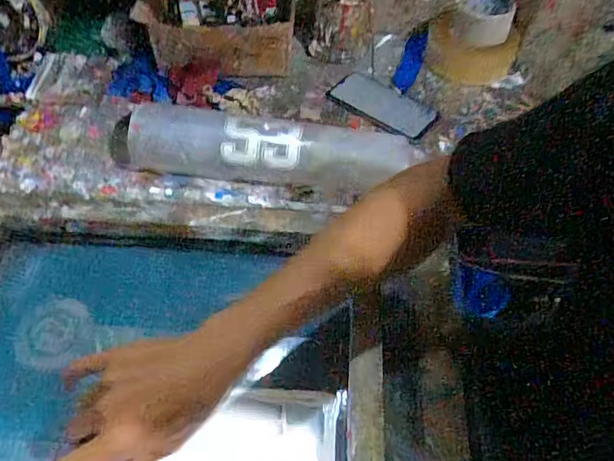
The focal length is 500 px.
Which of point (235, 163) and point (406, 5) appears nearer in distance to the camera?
point (235, 163)

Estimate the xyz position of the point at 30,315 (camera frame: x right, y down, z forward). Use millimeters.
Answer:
(-285, 87, 515)

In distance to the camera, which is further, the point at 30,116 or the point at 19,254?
the point at 30,116

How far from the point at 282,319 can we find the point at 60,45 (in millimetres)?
624

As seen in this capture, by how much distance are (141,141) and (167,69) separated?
147mm

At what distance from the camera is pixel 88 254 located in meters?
0.56

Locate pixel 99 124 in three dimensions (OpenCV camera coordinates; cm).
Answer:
(-29.0, -14.8, 69.8)

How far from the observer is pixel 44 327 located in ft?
1.68

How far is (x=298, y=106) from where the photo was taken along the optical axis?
73.4 centimetres

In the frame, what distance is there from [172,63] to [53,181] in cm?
22.4

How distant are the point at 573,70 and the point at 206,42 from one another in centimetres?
61.2

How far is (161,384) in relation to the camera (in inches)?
14.52

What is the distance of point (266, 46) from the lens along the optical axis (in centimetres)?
73.4

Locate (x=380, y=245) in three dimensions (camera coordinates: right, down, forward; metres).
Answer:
(0.063, 0.013, 0.429)

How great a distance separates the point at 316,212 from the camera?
24.70 inches

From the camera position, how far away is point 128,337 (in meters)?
0.52

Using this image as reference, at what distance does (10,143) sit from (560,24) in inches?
33.10

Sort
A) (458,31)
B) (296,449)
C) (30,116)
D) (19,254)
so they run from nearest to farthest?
(296,449) → (19,254) → (30,116) → (458,31)

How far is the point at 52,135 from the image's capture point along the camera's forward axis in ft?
2.23

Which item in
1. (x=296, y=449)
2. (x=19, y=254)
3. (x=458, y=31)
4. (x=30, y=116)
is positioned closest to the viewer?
(x=296, y=449)

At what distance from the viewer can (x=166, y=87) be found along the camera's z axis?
703mm

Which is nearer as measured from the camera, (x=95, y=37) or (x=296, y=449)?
(x=296, y=449)

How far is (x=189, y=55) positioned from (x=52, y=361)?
43.0 centimetres
